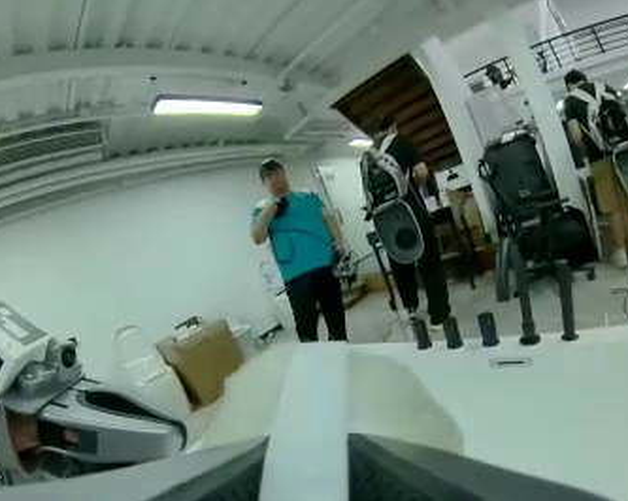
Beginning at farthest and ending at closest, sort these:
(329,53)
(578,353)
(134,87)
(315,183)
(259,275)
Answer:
(315,183) > (259,275) > (329,53) > (134,87) > (578,353)

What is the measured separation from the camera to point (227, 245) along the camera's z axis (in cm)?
351.3

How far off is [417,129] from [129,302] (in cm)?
420.8

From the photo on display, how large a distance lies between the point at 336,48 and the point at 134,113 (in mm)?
2034

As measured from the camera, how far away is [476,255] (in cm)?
273.2

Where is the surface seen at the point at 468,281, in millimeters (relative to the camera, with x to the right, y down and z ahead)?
(1576, 281, 2666)

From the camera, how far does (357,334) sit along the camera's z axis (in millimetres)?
2607

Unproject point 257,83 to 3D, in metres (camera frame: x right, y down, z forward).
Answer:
(-0.586, -1.741, 2.816)

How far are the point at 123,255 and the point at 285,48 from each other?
2.565m

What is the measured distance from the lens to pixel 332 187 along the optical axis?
506.9 cm

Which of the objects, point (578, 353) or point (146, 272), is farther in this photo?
point (146, 272)

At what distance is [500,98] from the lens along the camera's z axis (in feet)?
11.505

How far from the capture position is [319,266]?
1935 millimetres

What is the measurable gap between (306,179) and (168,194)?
7.434 ft

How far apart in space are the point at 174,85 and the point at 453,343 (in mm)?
2867

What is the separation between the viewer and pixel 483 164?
1968 millimetres

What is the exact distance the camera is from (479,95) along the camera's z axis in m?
3.470

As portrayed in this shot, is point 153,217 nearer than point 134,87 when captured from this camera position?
No

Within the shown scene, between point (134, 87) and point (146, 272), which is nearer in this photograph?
point (134, 87)

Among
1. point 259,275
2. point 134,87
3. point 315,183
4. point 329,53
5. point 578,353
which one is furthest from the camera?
point 315,183

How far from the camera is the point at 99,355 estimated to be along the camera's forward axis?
226.3 centimetres

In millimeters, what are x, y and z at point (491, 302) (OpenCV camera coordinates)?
(1431, 381, 2034)

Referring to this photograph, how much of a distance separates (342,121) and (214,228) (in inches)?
104.21
